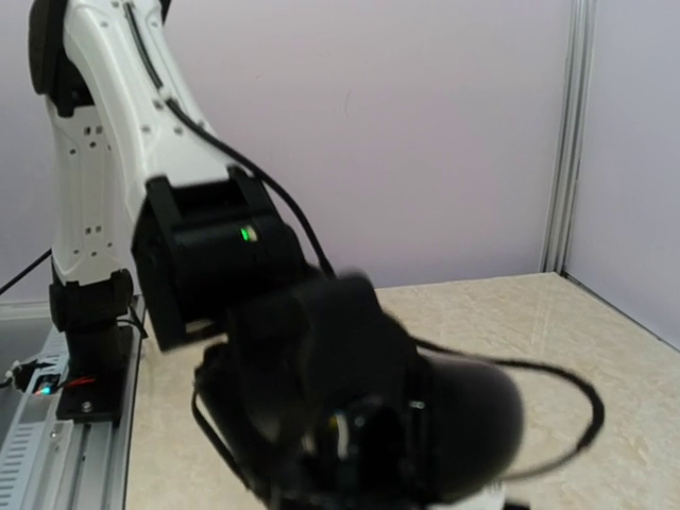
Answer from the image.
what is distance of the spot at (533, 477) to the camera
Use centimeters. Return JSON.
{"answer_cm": 46.6}

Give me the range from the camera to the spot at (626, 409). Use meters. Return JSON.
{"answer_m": 0.557}

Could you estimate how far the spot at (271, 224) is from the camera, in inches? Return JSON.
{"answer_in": 11.3}

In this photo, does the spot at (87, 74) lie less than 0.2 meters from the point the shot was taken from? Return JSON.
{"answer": false}

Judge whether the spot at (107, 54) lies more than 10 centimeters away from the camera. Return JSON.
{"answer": true}

